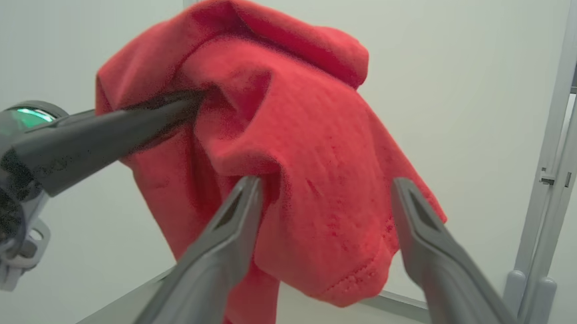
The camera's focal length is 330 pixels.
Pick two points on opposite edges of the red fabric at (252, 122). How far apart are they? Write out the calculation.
Physical span ≈ 13.7 cm
Opposite edges: (194, 6), (344, 305)
Span in the image = sqrt((344 - 194)^2 + (305 - 6)^2) = 335 px
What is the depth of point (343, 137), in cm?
12.7
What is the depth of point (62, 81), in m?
0.671
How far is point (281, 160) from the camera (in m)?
0.114
